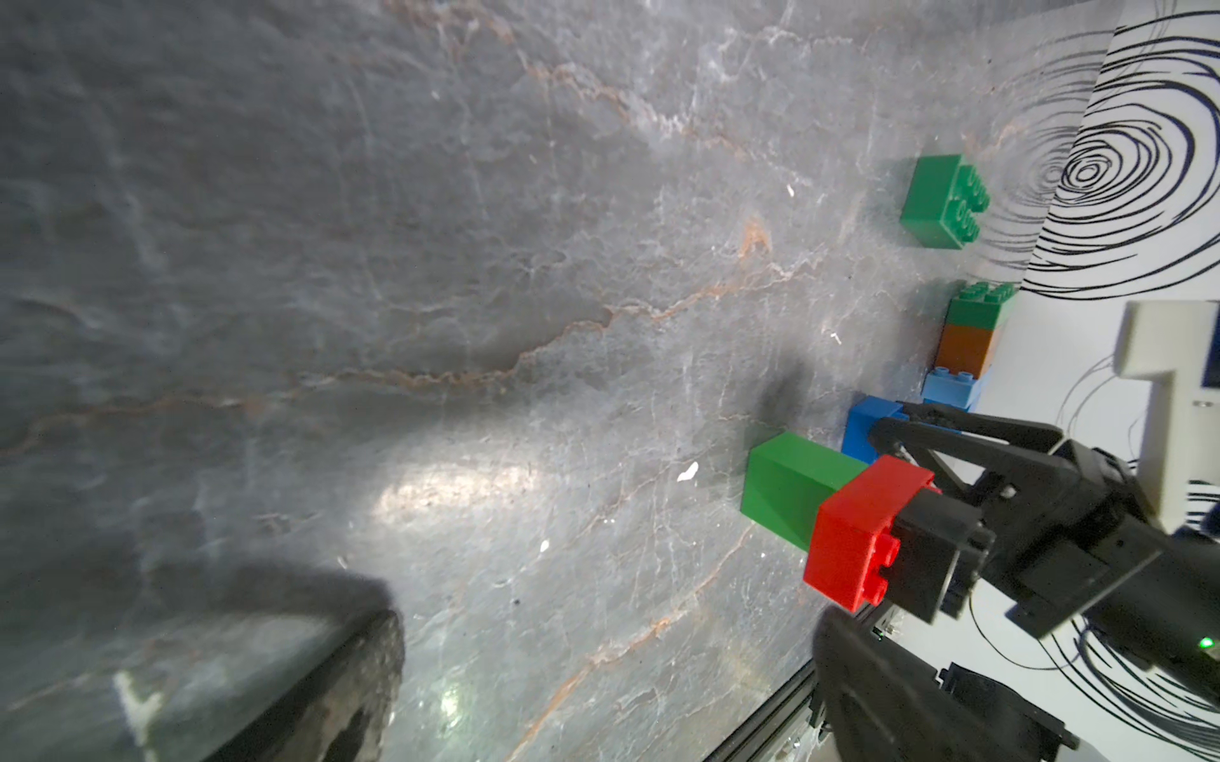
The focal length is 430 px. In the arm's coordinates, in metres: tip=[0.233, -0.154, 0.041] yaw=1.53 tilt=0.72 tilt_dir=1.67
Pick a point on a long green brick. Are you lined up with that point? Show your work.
Long green brick: at (938, 205)
Going straight down, the gripper lands at: (526, 543)
Offset right in the image ≈ 0.238 m
Offset up in the image ≈ 0.081 m
Image right, in the arm's axes = (cos(yaw), sin(yaw)) = (cos(1.53), sin(1.53)) = (0.041, 0.999)
Image up, in the arm's axes = (-sin(yaw), cos(yaw)) = (-0.999, 0.041)
Move = offset right × image right + offset up × image up = 0.238 × (0.041, 0.999) + 0.081 × (-0.999, 0.041) = (-0.071, 0.241) m
Target = tip + move = (0.233, -0.154) + (-0.071, 0.241) = (0.162, 0.087) m
Distance to move = √((-0.071)² + 0.241²) = 0.251 m
Lined up (within 0.02 m)? 0.251 ≥ 0.02, so no
